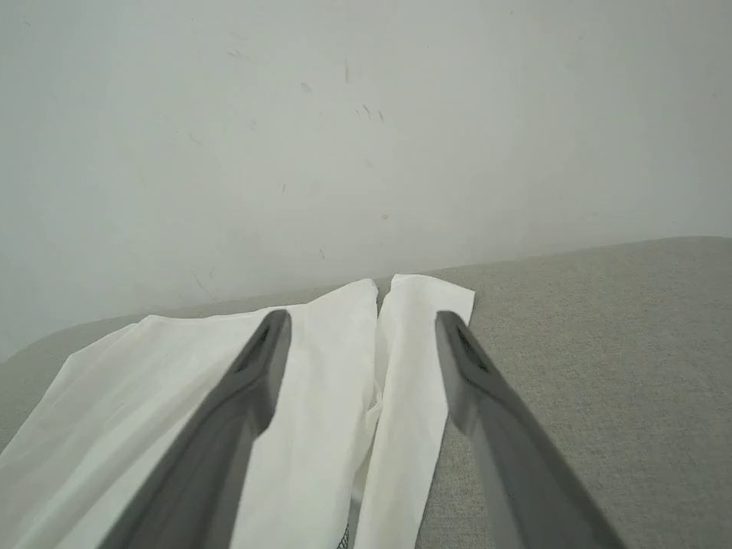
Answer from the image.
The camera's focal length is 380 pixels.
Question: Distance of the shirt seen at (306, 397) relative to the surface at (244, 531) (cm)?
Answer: About 9.7 centimeters.

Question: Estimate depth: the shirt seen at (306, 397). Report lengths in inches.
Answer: About 11.7 inches.

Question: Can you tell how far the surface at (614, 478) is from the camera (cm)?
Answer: About 20.3 centimeters.

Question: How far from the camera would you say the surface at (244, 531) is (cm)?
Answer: About 22.3 centimeters.

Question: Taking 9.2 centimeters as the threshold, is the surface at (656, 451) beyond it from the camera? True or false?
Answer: True.

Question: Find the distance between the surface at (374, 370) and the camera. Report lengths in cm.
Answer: About 29.5 centimeters.

